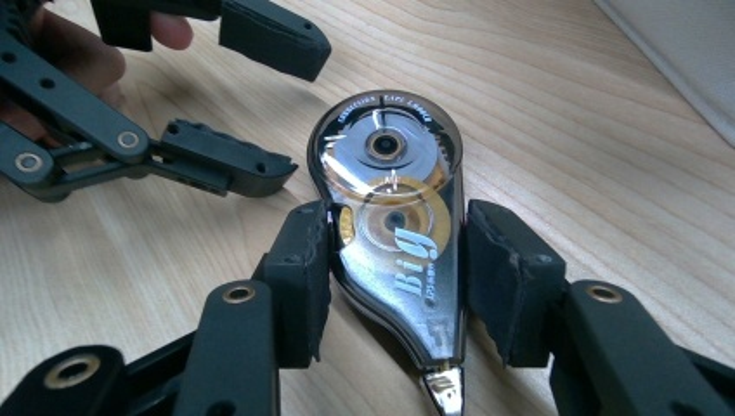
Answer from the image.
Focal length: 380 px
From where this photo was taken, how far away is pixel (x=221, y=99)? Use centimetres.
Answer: ~17.5 cm
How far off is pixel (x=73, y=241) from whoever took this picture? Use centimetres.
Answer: ~14.7 cm
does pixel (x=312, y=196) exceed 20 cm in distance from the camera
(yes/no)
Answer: no
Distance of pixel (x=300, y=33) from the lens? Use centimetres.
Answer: ~13.7 cm
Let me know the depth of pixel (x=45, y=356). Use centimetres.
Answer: ~12.4 cm
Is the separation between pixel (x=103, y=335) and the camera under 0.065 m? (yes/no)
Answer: no
